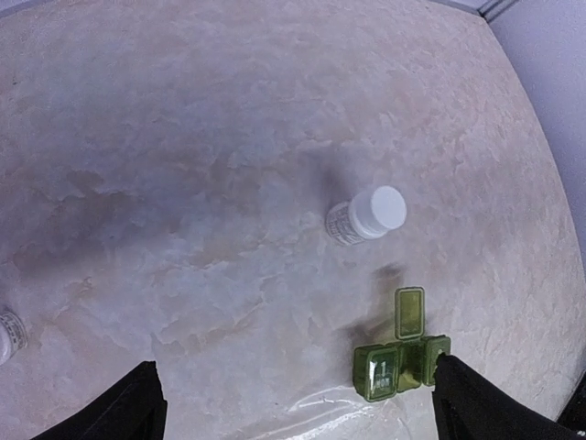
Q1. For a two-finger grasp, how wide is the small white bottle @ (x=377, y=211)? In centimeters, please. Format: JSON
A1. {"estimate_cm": 3.1}

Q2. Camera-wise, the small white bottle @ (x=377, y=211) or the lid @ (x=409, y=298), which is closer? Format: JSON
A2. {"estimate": "small white bottle"}

